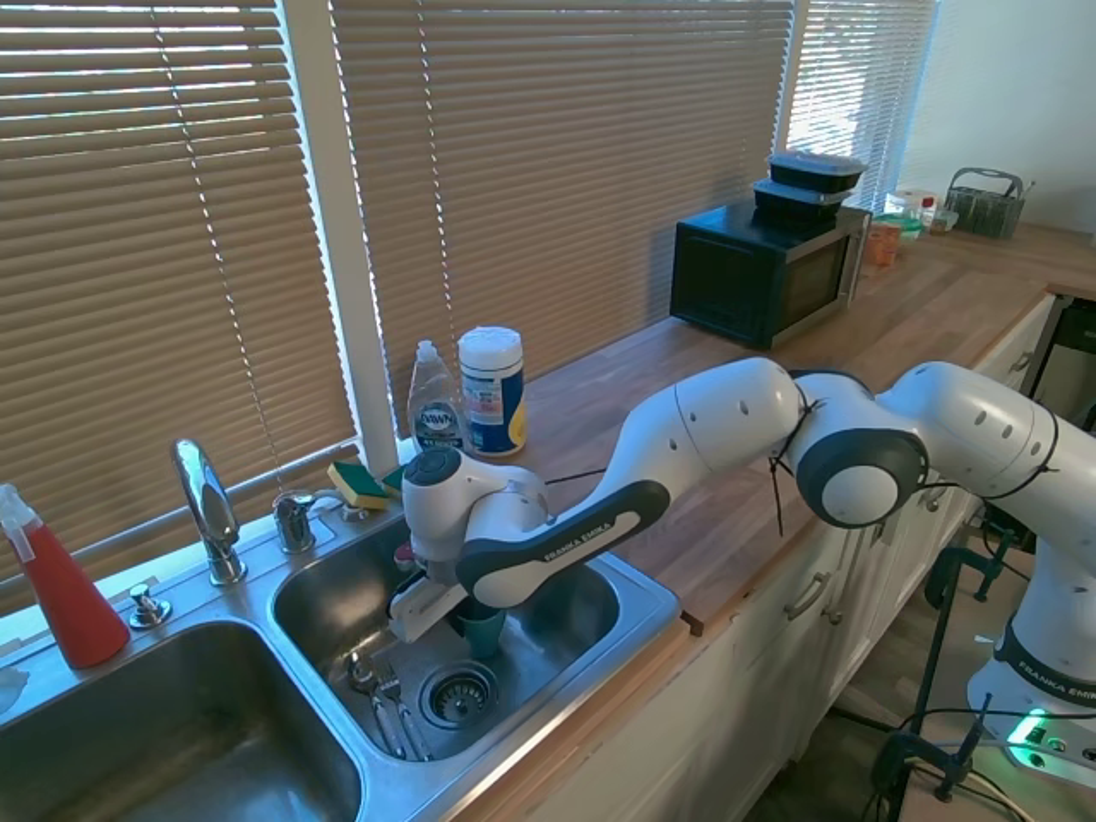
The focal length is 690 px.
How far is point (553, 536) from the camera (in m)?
0.738
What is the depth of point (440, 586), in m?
0.928
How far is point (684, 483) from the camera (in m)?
0.741
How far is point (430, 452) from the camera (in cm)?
83.6
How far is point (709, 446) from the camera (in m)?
0.714
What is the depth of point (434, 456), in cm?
83.0
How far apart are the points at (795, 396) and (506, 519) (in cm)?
34.3
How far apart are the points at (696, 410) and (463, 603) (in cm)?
48.6
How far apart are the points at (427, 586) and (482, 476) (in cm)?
18.5
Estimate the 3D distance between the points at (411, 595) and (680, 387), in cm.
43.6
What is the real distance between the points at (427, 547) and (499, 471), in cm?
13.5
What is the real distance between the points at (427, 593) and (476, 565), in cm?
18.1
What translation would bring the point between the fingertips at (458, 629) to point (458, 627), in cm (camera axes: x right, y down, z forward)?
0.3, -1.0, -2.4
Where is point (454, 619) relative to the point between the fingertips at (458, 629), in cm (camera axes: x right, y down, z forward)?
0.1, -2.8, -4.2
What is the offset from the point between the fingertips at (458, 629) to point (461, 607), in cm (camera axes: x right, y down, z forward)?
1.1, -4.6, -4.3
